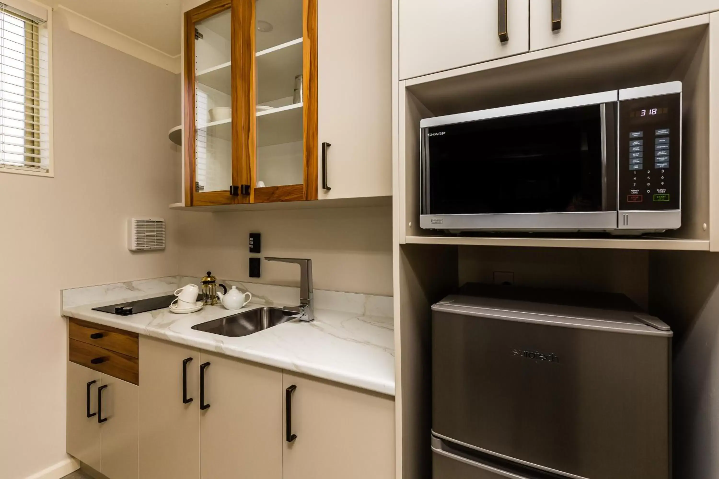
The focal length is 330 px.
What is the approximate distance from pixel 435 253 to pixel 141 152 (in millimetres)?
2010

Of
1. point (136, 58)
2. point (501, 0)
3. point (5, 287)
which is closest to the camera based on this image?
point (501, 0)

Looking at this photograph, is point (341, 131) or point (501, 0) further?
point (341, 131)

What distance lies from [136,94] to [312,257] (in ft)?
5.08

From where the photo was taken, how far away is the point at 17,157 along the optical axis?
5.42ft

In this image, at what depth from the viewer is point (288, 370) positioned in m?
1.09

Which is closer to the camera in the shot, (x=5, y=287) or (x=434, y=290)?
(x=434, y=290)

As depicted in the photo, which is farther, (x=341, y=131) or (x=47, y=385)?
(x=47, y=385)

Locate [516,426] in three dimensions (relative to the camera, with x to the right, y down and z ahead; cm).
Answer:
(38, 45, 81)

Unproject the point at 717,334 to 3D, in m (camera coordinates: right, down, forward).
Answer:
(0.71, 0.19, 0.66)

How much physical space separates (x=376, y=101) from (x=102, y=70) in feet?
5.84

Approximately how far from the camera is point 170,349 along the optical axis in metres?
1.38

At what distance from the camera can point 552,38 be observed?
75cm

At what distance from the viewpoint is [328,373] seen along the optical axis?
100 cm

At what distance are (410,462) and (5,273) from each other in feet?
6.56

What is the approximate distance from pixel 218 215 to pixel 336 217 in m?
0.93

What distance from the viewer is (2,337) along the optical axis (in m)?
1.59

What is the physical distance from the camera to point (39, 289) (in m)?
1.71

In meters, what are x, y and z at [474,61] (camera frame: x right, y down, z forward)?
(0.28, -0.44, 0.82)

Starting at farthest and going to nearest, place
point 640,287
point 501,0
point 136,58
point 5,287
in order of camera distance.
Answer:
point 136,58 → point 5,287 → point 640,287 → point 501,0

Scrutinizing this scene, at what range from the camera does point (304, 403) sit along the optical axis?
1.06 m

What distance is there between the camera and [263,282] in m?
1.98

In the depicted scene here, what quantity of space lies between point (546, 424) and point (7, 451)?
7.67ft
